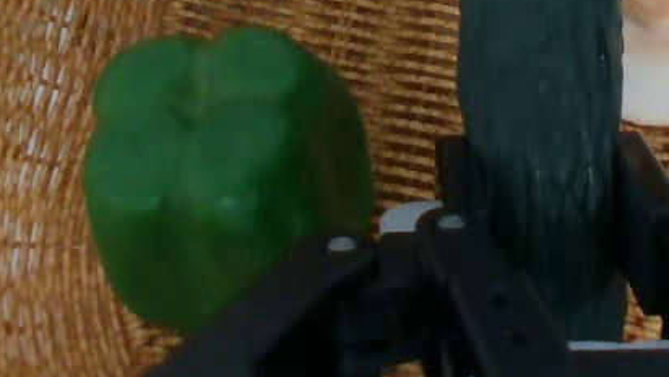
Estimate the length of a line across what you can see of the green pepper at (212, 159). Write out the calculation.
Real size ≈ 7.1 cm
Edges: (92, 230), (345, 82)
Size in pixels = √((345 − 92)² + (230 − 82)²) = 293 px
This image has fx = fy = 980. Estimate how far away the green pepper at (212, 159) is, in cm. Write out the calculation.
Distance from the camera = focal length × real size / size in pixels = 980 × 7.1 / 293 = 23.7 cm
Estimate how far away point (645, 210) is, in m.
0.16
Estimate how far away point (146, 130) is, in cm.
22.8
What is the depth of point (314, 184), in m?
0.23
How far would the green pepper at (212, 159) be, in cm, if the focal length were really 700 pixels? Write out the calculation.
Distance from the camera = focal length × real size / size in pixels = 700 × 7.1 / 293 = 17.0 cm
